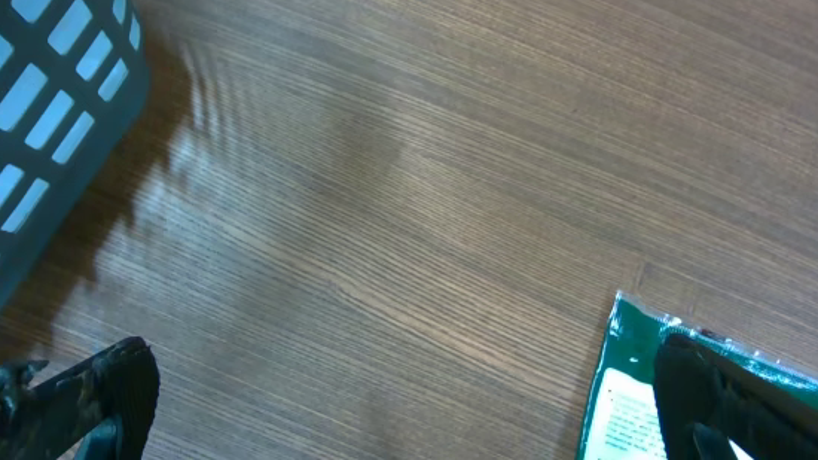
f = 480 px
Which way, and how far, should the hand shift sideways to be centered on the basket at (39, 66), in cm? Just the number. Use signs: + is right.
-14.3
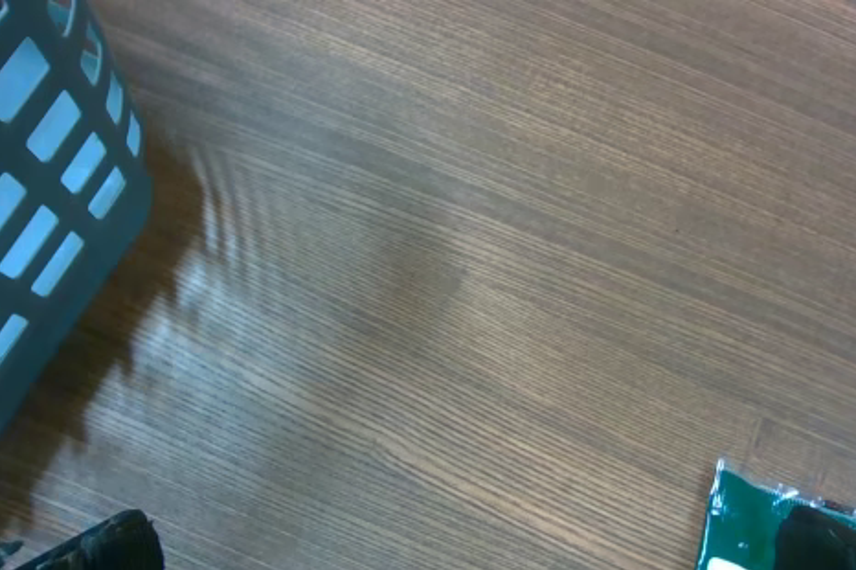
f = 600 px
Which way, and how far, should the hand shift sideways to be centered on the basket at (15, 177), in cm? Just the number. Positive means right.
-14.3
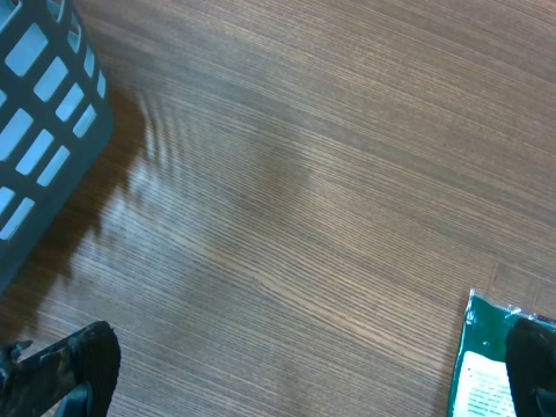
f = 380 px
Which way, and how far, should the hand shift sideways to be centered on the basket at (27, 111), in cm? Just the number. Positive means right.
-14.3
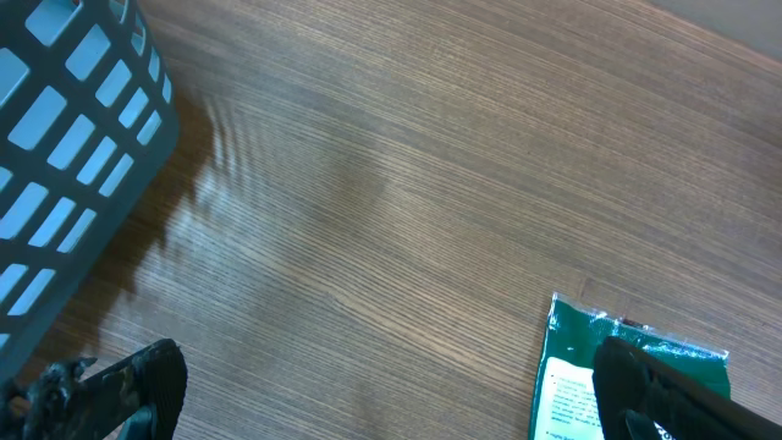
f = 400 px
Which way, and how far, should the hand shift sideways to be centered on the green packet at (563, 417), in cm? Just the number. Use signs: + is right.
+11.3
